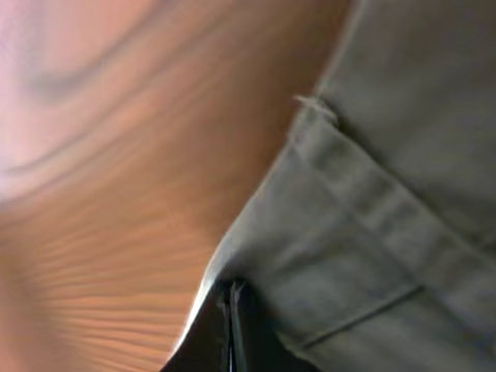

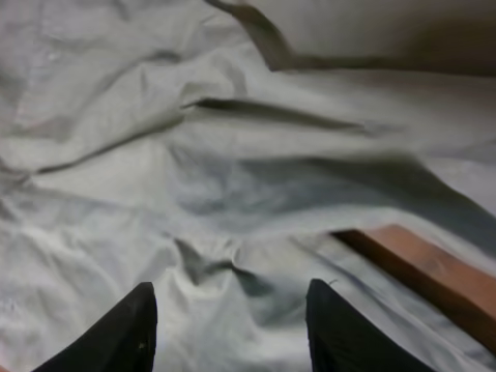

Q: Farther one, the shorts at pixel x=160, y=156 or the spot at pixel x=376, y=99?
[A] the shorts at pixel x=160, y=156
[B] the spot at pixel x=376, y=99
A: [A]
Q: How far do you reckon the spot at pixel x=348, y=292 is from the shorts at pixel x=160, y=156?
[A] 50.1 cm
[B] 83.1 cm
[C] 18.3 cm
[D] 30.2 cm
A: [C]
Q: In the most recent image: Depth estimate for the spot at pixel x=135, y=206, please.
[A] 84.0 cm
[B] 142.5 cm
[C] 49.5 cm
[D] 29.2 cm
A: [D]
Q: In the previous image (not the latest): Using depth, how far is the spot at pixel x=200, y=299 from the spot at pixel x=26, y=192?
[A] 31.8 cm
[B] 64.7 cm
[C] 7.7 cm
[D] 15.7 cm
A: [D]
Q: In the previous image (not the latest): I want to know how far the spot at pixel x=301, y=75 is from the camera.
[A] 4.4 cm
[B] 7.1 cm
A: [B]
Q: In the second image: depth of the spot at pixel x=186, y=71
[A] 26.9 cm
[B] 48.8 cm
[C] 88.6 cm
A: [A]
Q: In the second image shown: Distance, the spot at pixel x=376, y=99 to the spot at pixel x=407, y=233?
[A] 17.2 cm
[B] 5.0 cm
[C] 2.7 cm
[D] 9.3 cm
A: [D]
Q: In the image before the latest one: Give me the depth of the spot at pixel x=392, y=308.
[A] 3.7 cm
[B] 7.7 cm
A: [B]
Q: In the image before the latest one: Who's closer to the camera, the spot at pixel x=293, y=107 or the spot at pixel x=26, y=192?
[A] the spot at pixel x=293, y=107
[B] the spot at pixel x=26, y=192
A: [A]
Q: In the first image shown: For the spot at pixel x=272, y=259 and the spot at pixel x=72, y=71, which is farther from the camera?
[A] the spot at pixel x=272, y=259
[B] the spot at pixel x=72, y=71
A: [B]
